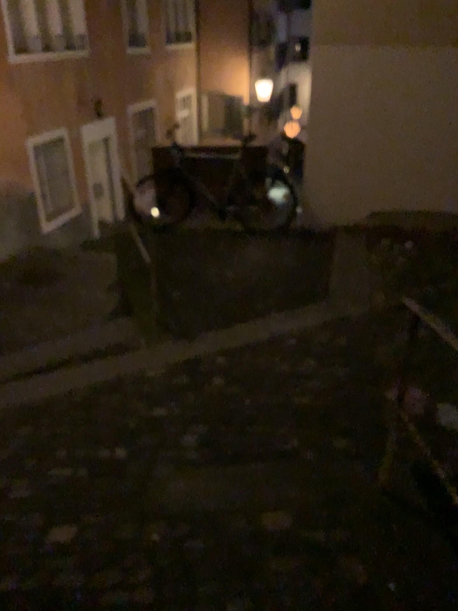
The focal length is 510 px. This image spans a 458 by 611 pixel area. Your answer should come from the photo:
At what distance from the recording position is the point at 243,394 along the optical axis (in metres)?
2.88

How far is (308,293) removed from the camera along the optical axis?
421 centimetres

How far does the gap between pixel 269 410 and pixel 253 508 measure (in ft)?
2.71

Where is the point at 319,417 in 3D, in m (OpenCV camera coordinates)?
(0.47, 0.61, 2.65)

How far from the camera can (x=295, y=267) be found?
484 cm

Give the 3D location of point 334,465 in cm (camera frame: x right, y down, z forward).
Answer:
(45, 71, 219)

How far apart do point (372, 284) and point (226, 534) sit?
2865 millimetres

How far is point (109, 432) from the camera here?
256 centimetres

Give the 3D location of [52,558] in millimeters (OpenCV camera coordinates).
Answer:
(-586, 867, 1719)

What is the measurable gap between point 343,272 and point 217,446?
2.52 metres

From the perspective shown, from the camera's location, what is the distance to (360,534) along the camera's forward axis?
1759mm

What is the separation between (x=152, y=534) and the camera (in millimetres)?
1816

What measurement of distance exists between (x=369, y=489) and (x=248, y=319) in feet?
6.48

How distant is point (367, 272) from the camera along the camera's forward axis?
14.6ft

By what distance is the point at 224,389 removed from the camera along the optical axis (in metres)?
2.94

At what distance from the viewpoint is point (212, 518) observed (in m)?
1.88

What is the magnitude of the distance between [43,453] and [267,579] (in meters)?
1.27

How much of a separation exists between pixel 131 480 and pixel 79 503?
0.23 metres
